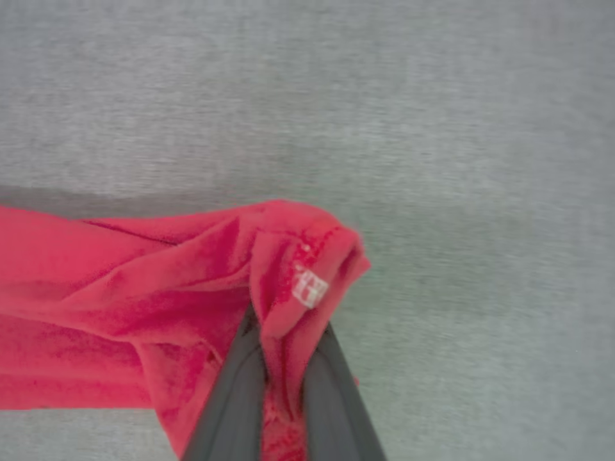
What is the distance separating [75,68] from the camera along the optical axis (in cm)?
14.2

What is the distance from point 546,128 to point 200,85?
0.163 metres

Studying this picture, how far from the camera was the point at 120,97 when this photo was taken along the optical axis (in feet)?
0.470

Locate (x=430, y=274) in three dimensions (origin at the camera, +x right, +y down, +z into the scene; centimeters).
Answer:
(5.7, 2.1, 15.4)

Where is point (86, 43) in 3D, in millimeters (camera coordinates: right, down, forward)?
(-107, -91, 142)

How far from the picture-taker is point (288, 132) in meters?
0.149

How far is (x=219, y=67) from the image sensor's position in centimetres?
14.6

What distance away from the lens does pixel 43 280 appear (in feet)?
0.432

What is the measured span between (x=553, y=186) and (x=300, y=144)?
119mm

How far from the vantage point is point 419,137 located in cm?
15.3

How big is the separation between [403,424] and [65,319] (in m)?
0.167

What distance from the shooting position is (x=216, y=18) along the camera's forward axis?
145 mm

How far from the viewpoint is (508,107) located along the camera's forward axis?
0.508 feet

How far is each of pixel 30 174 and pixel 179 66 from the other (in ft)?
0.298

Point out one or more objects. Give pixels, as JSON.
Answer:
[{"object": "garment", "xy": [60, 301]}]
